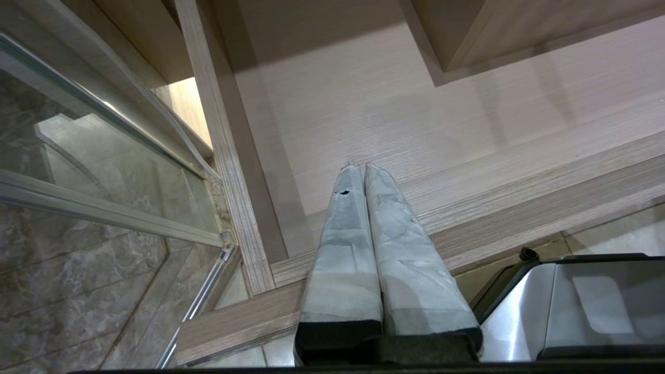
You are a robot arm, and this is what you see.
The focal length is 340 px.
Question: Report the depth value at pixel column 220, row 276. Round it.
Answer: 22 inches

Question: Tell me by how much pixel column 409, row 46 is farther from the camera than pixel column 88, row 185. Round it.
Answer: 5 inches

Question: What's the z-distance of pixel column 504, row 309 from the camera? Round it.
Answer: 14 inches

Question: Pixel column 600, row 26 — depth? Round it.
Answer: 16 inches

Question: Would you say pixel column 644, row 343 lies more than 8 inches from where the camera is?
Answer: Yes

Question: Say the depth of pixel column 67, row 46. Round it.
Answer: 12 inches

